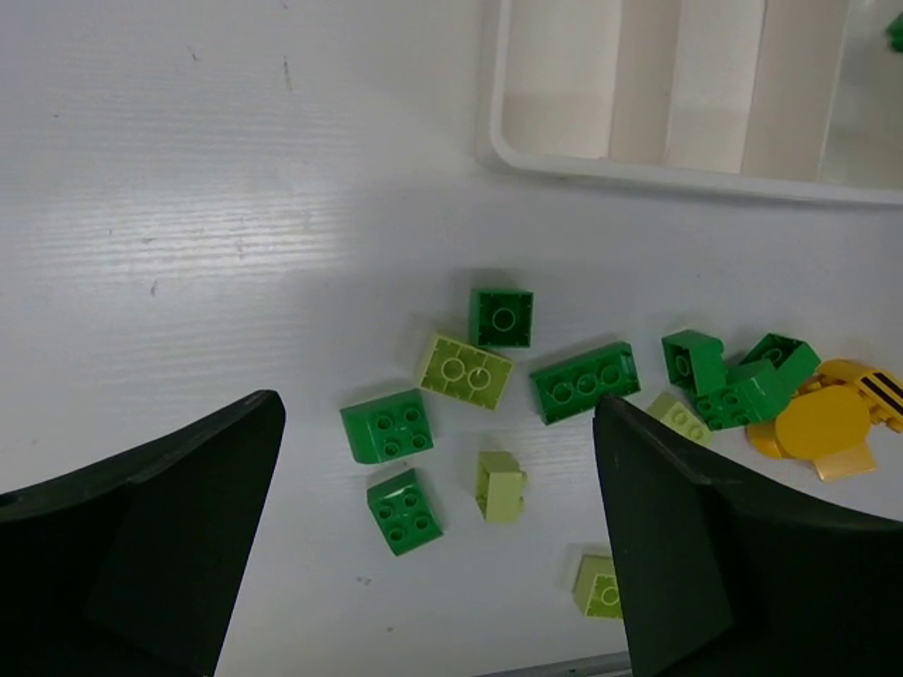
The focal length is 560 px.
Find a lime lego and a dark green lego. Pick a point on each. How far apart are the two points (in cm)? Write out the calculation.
Lime lego: at (463, 373), depth ≈ 30.9 cm
Dark green lego: at (500, 315), depth ≈ 30.7 cm
Gap in the image plane ≈ 3.8 cm
Depth gap = 30.9 − 30.7 = 0.2 cm
Distance = √(gap in the image plane² + depth gap²) = √(3.8² + 0.2²) = 3.8 cm
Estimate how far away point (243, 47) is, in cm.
27.8
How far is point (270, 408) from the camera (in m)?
0.141
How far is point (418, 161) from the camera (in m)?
0.303
